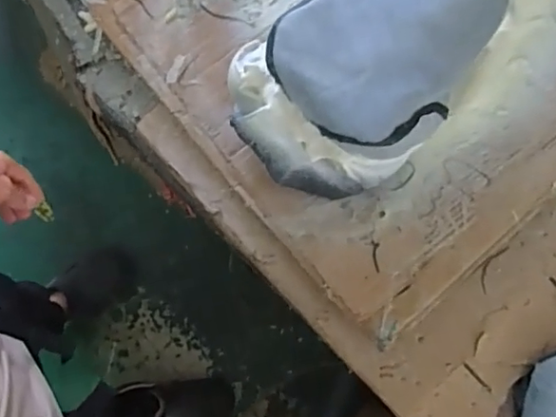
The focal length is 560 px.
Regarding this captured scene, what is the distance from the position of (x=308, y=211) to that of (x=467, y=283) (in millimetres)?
204

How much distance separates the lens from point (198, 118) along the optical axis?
2.276ft

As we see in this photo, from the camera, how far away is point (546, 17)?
0.695 meters

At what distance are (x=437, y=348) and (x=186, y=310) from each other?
0.854m

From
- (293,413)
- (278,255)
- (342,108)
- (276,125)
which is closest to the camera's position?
(342,108)

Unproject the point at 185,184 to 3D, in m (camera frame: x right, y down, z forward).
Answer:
(-0.115, -0.029, 0.700)

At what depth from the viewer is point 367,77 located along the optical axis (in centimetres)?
54.1

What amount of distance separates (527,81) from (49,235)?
113.6 cm

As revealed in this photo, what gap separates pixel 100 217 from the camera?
141.0cm

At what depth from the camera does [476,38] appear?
60.9cm

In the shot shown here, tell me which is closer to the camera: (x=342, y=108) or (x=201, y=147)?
(x=342, y=108)

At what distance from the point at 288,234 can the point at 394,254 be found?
0.123 m

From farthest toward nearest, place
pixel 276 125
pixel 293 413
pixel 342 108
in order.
pixel 293 413 > pixel 276 125 > pixel 342 108

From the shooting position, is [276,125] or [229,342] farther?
[229,342]

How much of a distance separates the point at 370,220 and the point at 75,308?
943mm

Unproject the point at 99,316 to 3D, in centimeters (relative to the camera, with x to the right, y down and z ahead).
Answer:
(-43.1, 26.3, 135.2)

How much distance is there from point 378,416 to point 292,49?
948 millimetres

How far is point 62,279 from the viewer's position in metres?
1.352

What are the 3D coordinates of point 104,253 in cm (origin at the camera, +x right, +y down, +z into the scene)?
(-43.0, 11.2, 138.8)

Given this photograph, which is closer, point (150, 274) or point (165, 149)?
point (165, 149)

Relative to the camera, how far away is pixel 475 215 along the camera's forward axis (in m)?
0.654

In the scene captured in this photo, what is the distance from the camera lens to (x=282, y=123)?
1.958ft

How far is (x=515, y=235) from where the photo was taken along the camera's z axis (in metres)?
0.655
